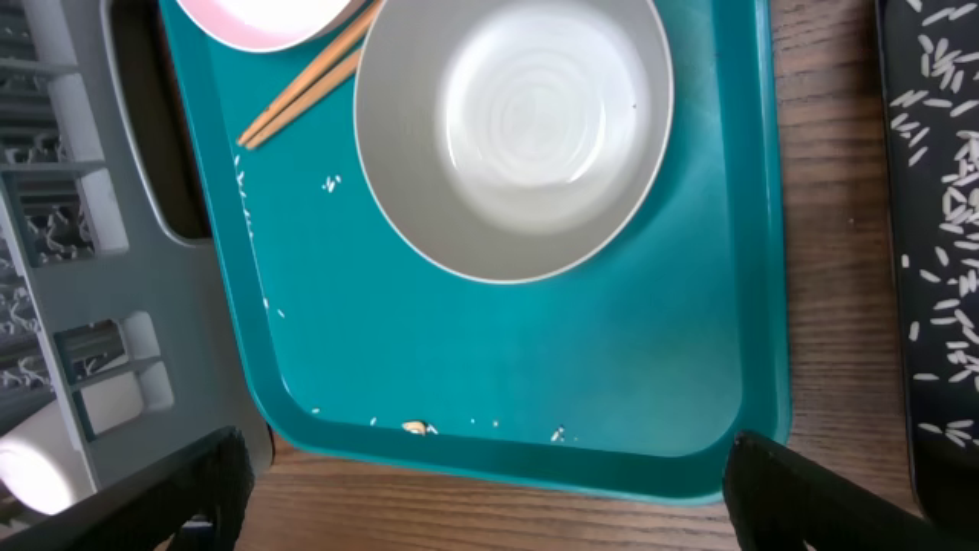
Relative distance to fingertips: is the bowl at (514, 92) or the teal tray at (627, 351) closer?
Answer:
teal tray
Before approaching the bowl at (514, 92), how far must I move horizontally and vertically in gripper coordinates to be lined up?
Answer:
0.012 m right, 0.054 m up
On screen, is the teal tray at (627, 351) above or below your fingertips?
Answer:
above
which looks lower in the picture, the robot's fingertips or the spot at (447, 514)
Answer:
the spot at (447, 514)
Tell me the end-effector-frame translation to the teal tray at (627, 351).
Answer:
0.061 m right, 0.049 m down, 0.111 m forward
